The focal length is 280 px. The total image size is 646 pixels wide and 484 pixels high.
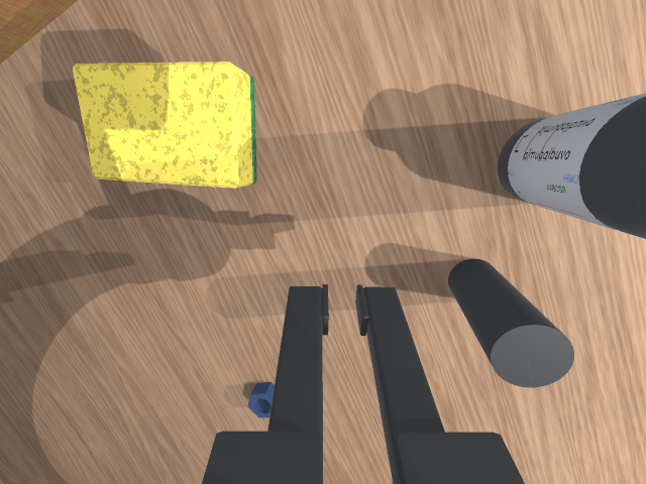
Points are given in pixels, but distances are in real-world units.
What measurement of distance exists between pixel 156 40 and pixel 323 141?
0.13 m

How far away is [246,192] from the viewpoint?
0.21 metres

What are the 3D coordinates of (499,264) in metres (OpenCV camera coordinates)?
(0.118, 0.015, 0.190)

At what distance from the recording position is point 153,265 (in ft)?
0.80

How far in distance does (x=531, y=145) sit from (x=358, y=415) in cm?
23.9

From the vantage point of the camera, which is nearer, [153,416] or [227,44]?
[227,44]

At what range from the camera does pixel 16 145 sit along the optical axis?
0.23 meters

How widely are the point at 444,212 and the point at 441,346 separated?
103 mm

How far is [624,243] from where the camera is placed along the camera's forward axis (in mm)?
173

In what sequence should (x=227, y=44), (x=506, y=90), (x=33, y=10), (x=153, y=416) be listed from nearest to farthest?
(x=506, y=90) → (x=227, y=44) → (x=153, y=416) → (x=33, y=10)

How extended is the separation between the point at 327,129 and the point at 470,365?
20.2 cm

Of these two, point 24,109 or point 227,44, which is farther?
point 24,109

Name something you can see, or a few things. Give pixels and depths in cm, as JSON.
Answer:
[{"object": "nut", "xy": [259, 403], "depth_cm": 25.7}, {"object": "sponge", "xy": [170, 122], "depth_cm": 17.2}, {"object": "bottle", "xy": [583, 164], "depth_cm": 10.0}, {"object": "cylinder", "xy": [510, 327], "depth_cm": 12.0}]

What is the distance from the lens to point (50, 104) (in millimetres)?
218

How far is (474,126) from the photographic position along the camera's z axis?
17.0 centimetres

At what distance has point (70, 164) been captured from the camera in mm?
230

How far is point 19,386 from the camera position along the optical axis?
12.91 inches

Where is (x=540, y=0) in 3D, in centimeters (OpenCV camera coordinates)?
(11.4, -12.7, 14.8)
